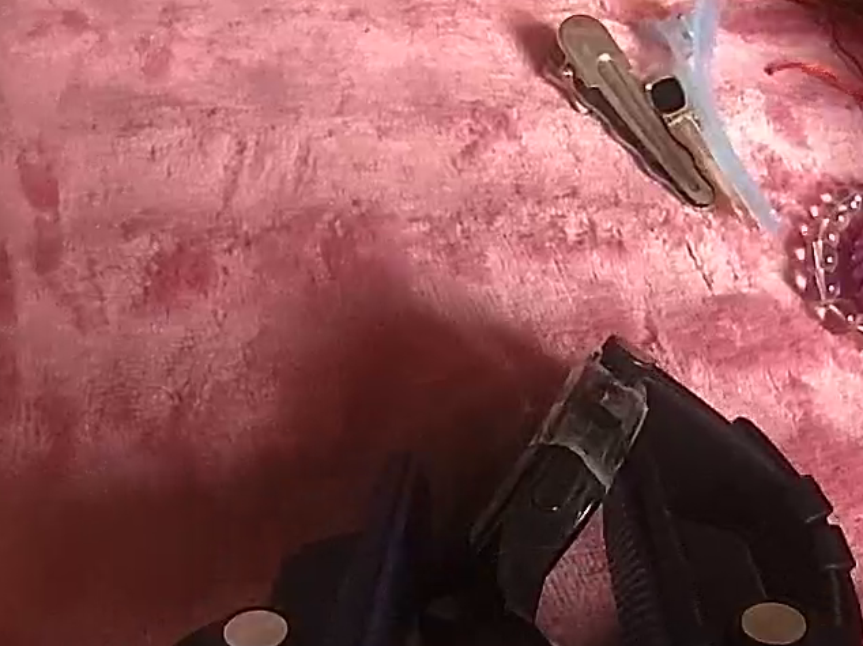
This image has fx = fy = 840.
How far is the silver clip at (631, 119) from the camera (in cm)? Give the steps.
Physical size ≈ 5.4 cm
Endpoints: (561, 24), (694, 206)
Size in the image = sqrt((694 - 561)^2 + (206 - 24)^2) = 225 px
Distance = focal length * physical size / size in the image = 840 * 5.4 / 225 = 20.2 cm
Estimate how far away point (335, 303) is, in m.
0.15
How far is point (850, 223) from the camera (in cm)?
19.7
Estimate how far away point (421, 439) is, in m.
0.14
